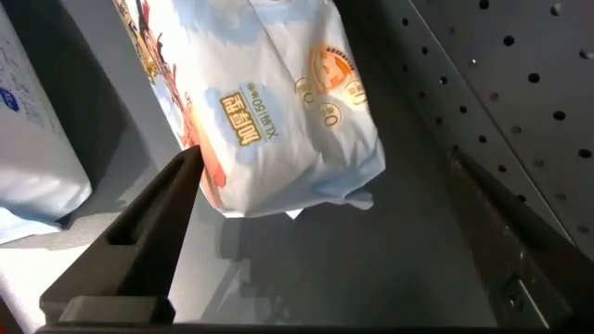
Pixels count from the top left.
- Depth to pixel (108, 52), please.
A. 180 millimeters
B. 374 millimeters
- A.
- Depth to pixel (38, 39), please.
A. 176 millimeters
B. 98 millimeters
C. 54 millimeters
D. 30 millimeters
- A.
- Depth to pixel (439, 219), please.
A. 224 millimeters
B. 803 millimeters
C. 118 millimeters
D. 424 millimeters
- A.
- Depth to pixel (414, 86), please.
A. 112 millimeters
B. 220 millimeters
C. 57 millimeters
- B.
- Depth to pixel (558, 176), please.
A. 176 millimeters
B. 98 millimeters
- A.
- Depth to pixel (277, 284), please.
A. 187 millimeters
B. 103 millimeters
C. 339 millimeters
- A.
